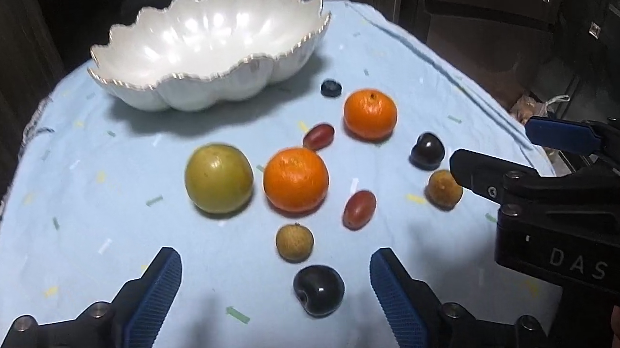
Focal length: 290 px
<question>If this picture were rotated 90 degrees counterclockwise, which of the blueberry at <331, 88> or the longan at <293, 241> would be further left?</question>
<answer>the blueberry</answer>
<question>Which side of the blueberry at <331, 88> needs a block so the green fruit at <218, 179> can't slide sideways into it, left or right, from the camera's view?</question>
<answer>left</answer>
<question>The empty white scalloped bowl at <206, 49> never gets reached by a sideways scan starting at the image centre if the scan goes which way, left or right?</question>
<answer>right</answer>
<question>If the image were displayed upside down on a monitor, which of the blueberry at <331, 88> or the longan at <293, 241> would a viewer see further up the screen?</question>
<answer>the longan</answer>
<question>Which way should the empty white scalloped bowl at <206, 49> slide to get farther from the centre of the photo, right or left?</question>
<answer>left</answer>
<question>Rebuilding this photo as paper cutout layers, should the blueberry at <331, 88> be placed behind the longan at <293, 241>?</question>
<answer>yes</answer>
